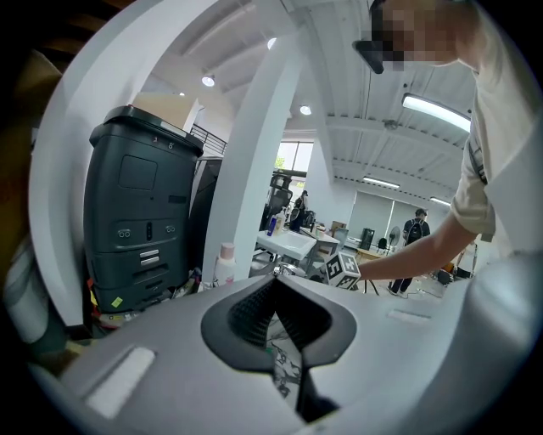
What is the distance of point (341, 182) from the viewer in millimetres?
4667

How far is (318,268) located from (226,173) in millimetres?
619

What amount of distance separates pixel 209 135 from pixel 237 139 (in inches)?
223.92

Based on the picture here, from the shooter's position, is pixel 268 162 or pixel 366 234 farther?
pixel 366 234

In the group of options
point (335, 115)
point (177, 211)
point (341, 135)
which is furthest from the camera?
point (341, 135)

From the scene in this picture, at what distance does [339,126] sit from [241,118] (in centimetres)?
196.2

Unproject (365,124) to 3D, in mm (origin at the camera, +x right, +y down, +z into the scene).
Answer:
(1494, -1482, 1544)

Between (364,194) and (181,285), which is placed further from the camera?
(364,194)

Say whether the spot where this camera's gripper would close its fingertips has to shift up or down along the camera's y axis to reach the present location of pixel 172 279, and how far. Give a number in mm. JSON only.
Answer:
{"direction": "down", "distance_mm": 326}

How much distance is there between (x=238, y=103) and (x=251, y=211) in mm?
6452

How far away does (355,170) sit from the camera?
3258 mm

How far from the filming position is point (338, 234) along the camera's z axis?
466.8cm

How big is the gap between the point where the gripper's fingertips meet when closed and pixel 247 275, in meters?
0.80

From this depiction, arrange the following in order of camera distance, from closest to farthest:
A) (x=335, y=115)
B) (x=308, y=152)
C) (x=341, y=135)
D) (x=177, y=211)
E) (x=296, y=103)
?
(x=177, y=211), (x=335, y=115), (x=341, y=135), (x=296, y=103), (x=308, y=152)

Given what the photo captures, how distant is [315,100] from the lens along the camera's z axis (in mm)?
1329

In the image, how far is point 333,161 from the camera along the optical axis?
343.3 cm

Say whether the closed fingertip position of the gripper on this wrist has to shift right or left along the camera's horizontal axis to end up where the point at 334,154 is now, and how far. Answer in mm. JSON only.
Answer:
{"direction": "right", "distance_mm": 1683}

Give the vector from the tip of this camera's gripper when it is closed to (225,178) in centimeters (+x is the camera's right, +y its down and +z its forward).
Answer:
(-26.5, -25.3, 54.3)

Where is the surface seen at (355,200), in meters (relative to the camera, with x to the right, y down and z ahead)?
(3.301, -0.628, 4.568)

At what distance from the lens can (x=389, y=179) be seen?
9.796ft

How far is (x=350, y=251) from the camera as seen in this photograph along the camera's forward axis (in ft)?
14.81

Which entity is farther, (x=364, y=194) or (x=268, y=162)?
(x=364, y=194)

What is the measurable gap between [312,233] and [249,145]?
5.438 ft

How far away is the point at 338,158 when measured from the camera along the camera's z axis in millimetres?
3284

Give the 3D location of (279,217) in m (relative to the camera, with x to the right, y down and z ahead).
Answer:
(0.065, 0.012, 1.247)

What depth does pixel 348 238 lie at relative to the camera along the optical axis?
473.7 centimetres

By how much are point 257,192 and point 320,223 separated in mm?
4856
